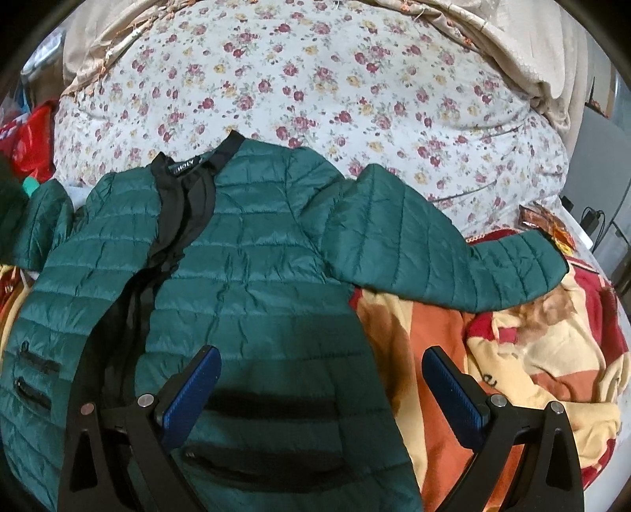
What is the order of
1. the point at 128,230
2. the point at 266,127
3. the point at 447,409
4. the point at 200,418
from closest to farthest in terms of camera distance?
1. the point at 447,409
2. the point at 200,418
3. the point at 128,230
4. the point at 266,127

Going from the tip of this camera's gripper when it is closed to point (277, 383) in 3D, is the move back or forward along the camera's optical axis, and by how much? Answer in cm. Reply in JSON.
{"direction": "forward", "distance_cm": 4.3}

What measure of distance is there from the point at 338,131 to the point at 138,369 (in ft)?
1.480

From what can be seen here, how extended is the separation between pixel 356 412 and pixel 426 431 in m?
0.073

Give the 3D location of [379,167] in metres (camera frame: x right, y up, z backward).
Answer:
(0.087, 0.155, -0.306)

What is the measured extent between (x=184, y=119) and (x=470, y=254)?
0.581 meters

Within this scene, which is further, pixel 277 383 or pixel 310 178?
pixel 310 178

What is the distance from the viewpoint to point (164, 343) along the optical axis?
0.586ft

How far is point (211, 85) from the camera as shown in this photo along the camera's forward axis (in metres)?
0.325

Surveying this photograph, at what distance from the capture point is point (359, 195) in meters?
0.287

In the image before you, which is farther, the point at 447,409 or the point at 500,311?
the point at 500,311

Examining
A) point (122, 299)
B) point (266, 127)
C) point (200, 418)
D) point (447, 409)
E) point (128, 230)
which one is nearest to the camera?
point (447, 409)

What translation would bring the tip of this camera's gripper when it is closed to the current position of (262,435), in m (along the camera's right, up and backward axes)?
(-0.039, -0.073, -0.014)

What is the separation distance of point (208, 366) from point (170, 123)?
0.499m

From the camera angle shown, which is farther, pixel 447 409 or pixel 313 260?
pixel 313 260

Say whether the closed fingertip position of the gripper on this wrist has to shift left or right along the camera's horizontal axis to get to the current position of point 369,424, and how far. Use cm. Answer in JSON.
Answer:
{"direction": "right", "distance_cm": 3.7}

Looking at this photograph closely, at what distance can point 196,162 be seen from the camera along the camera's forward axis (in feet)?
1.064

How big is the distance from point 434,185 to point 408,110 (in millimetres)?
165

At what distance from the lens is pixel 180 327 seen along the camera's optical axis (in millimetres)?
193

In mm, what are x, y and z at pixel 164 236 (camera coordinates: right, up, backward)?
(-197, 55, -267)

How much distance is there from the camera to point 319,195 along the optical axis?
314 mm

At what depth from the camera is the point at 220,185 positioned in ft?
1.050

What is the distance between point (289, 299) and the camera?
0.235 metres

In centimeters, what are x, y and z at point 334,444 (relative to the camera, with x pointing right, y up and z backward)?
(1.2, -11.7, -14.4)

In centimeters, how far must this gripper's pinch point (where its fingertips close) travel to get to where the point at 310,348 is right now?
7.1

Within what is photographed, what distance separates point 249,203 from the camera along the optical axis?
1.022ft

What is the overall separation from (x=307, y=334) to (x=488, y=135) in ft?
1.891
